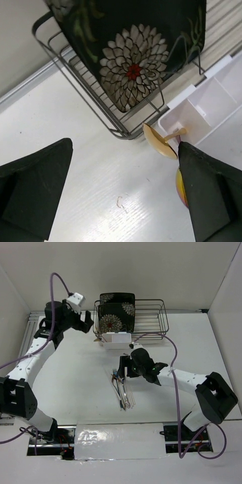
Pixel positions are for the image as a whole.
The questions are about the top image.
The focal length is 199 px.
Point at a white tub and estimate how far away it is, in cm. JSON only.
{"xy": [221, 94], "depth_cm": 24.6}
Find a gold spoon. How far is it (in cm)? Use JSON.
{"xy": [158, 143], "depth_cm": 15.9}
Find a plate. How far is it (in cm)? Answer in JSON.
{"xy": [132, 56], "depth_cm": 28.7}
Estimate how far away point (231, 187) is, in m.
0.070
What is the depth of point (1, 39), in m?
0.366
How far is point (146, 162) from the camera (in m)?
0.363
